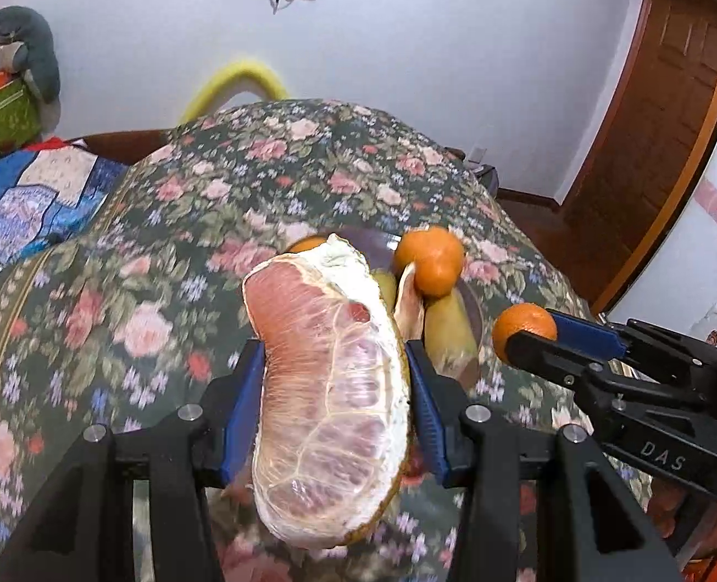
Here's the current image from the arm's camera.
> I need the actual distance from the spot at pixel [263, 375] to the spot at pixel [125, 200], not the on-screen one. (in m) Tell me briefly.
From the spot at pixel [263, 375] to the spot at pixel [125, 200] it is 0.451 metres.
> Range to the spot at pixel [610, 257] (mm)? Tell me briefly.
The spot at pixel [610, 257] has a depth from the camera of 1675 millimetres.
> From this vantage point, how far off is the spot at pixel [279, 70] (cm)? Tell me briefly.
The range from the camera to the spot at pixel [279, 70] is 114.7 centimetres.
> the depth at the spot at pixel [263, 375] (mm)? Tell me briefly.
Measured from the camera, the spot at pixel [263, 375] is 112 millimetres away.
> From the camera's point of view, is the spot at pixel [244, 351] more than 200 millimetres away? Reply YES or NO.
NO.
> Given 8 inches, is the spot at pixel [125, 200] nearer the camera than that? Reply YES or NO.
NO.
